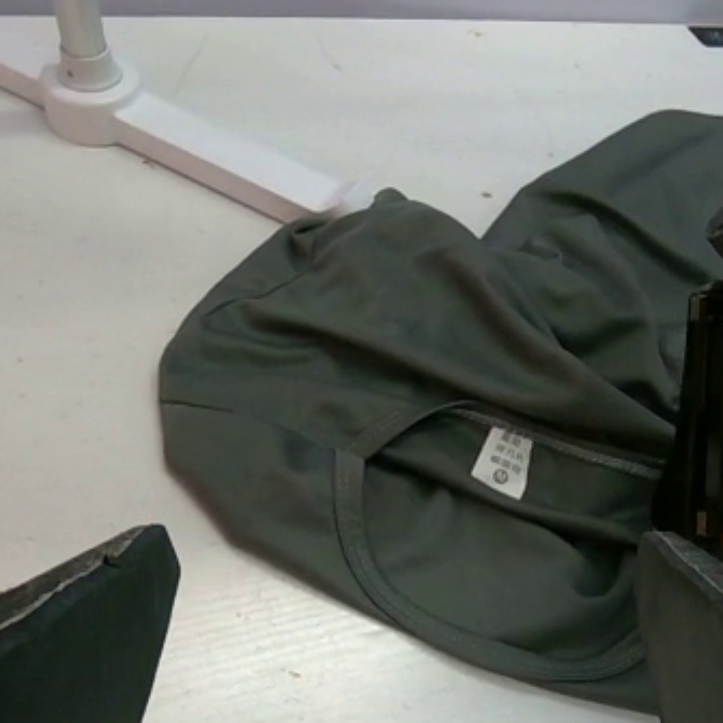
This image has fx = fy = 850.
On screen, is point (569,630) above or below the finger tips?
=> Below.
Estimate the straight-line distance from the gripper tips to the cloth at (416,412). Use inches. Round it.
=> 10 inches.
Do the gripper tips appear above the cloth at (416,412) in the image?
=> No.
